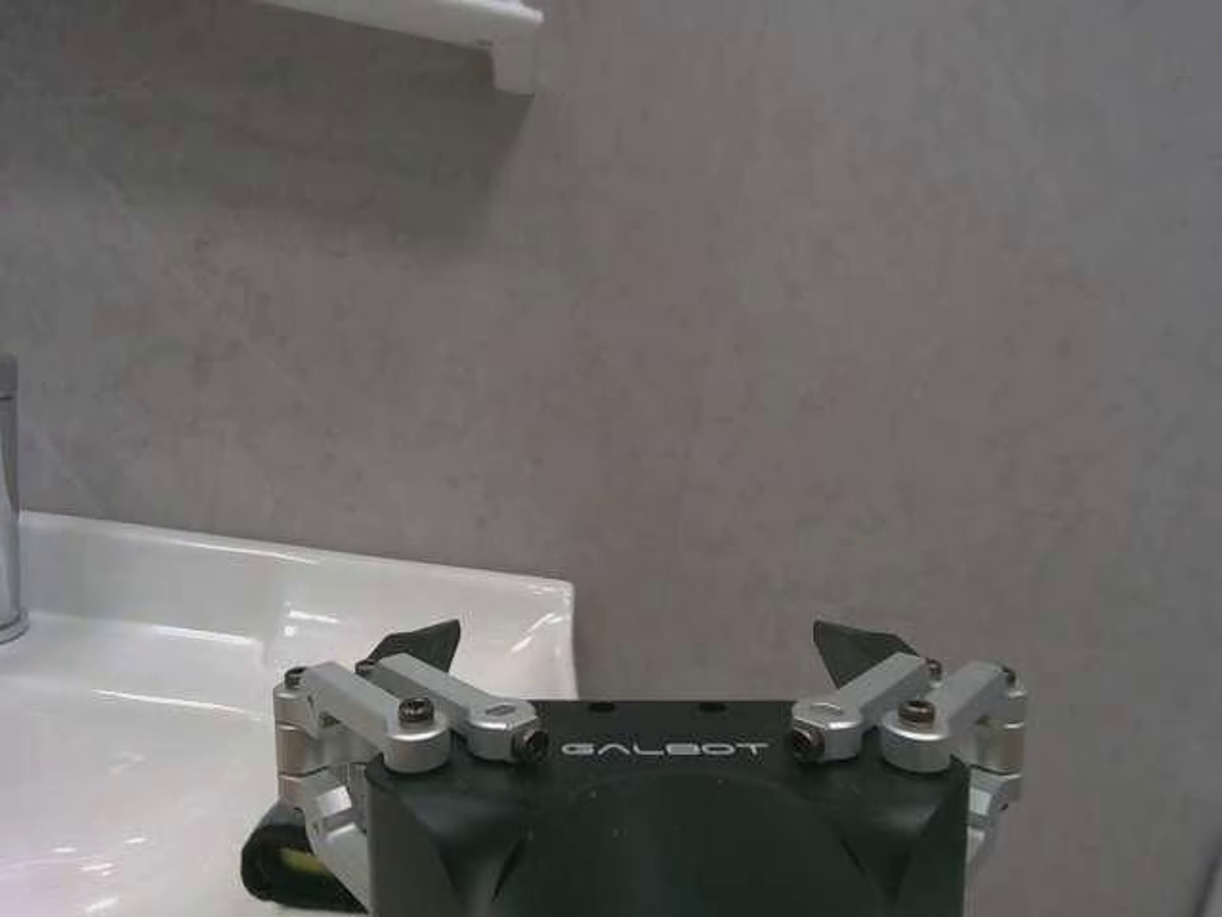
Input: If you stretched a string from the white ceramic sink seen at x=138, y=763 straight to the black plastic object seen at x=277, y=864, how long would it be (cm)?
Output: approx. 20.9 cm
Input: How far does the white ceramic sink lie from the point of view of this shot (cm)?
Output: approx. 46.1 cm
